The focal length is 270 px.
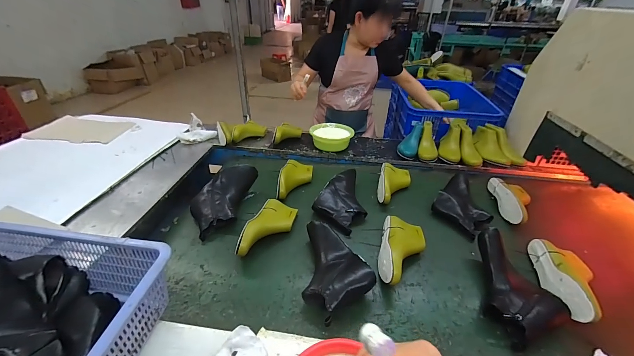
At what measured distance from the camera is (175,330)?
1.726 feet

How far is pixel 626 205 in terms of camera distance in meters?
0.89

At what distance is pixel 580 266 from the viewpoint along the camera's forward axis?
659 millimetres

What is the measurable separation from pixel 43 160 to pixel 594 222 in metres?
2.03

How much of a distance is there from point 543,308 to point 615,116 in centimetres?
63.8

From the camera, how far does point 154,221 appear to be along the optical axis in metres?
1.19

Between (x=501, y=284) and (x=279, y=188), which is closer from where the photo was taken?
(x=501, y=284)

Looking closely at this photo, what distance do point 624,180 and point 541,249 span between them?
11.04 inches

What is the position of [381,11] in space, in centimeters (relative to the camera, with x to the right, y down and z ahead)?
(27.3, -70.2, 113.5)

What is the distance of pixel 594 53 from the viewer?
0.84 metres

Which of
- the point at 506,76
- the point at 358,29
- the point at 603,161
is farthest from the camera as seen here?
the point at 506,76

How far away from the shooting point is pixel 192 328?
0.53m

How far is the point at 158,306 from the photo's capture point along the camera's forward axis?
516mm

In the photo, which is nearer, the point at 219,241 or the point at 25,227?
the point at 25,227

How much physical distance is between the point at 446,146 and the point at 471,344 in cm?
80.5

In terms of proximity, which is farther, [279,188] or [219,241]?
[279,188]

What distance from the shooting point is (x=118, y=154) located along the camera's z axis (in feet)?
3.49

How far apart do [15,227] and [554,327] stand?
42.13 inches

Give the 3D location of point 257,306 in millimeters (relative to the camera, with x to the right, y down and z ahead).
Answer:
(-134, 293, 612)

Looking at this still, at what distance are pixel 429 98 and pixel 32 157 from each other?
173.2cm

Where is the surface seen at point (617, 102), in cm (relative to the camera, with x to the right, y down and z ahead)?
(86.2, -21.6, 77.4)

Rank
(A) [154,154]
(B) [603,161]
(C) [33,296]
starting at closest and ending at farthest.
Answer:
(C) [33,296] < (B) [603,161] < (A) [154,154]

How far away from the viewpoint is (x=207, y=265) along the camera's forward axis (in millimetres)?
709
